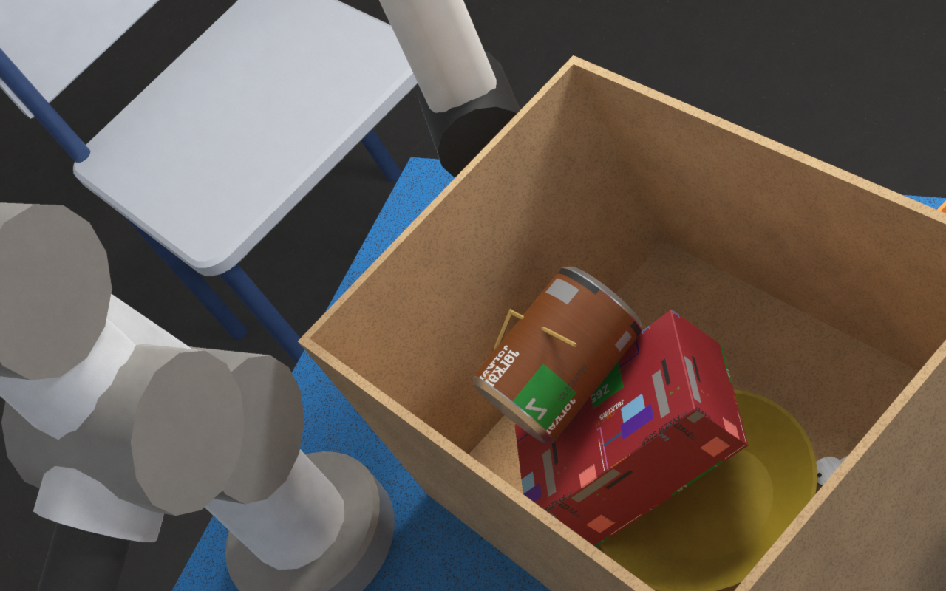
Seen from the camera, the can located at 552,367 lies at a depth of 1088 mm.
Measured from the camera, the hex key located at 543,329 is 1096 mm away.
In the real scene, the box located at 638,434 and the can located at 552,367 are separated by 75 mm, point to point.
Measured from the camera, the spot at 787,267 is 1180 mm away.
